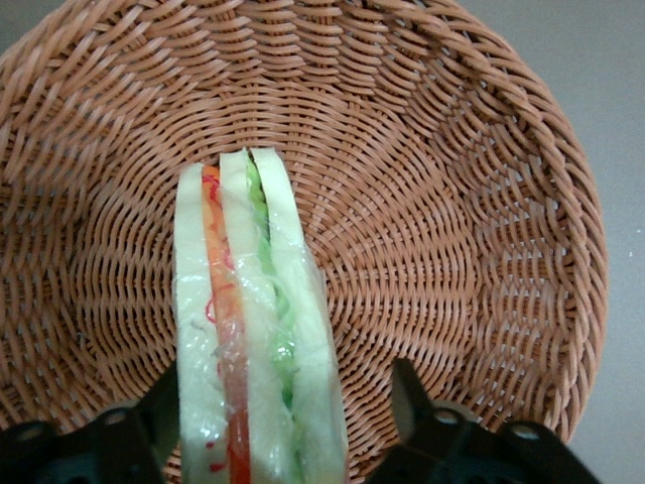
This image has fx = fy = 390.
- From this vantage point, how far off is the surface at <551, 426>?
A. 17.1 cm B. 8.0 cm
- A
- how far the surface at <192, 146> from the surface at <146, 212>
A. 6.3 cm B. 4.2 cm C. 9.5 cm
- B
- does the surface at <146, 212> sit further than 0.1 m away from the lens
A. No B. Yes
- B
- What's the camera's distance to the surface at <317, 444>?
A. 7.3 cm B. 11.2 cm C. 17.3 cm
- B
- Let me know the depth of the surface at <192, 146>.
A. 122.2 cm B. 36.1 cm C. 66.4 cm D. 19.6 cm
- D
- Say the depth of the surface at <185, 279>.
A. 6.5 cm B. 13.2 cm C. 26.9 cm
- B
